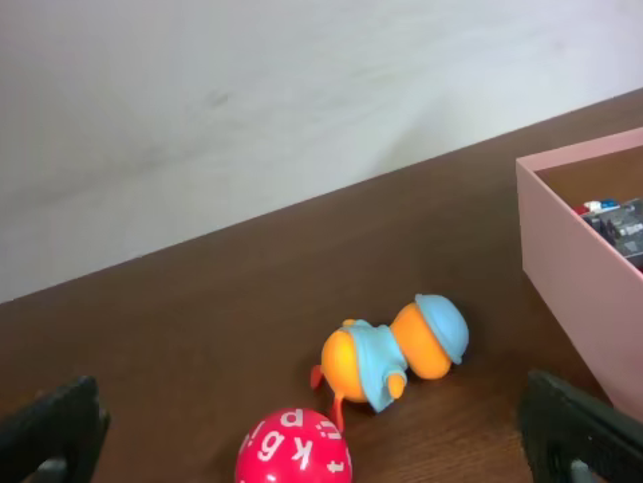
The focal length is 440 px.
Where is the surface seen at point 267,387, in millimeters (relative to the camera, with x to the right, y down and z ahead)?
(-43, 114, 340)

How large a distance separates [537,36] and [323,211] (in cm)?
36.9

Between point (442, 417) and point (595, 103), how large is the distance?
1.885ft

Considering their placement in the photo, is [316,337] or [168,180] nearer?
[316,337]

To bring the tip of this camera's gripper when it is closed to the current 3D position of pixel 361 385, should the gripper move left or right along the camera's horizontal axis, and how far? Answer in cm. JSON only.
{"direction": "right", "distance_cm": 2.8}

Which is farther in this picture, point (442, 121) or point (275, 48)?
point (442, 121)

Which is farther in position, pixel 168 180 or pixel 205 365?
pixel 168 180

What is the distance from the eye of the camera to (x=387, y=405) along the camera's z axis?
0.293 m

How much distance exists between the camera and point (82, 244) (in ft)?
2.018

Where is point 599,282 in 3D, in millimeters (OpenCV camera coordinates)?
(145, 21, 228)

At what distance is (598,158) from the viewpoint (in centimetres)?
31.3

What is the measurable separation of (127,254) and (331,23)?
16.68 inches

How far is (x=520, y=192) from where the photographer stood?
0.323 m

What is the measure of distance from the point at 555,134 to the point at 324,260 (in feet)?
1.190

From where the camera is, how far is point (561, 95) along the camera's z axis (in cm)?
62.3

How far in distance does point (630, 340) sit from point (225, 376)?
0.284 m

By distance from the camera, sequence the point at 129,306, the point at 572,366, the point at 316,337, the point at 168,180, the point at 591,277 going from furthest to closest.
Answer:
the point at 168,180, the point at 129,306, the point at 316,337, the point at 572,366, the point at 591,277

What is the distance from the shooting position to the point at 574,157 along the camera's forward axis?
0.311 meters

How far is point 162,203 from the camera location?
23.85 inches

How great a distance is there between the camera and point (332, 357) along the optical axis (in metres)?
0.294

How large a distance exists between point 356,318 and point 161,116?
373 mm

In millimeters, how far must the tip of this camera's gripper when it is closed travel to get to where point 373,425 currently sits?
210

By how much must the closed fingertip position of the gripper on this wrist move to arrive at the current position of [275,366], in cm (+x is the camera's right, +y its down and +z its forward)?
(-3.6, 6.9, 26.2)

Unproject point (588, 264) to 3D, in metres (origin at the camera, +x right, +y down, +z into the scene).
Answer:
(0.144, 0.013, 0.235)

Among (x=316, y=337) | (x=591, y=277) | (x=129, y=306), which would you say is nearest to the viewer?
(x=591, y=277)

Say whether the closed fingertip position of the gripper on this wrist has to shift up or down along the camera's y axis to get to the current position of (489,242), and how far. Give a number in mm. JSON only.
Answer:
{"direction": "up", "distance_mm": 33}

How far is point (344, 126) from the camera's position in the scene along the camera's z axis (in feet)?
1.957
